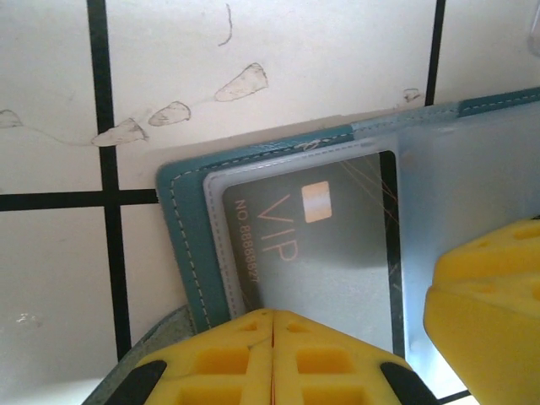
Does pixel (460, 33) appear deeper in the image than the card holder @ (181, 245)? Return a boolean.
True
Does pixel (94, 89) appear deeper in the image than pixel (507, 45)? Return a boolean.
False
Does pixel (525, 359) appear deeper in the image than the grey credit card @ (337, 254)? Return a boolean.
False
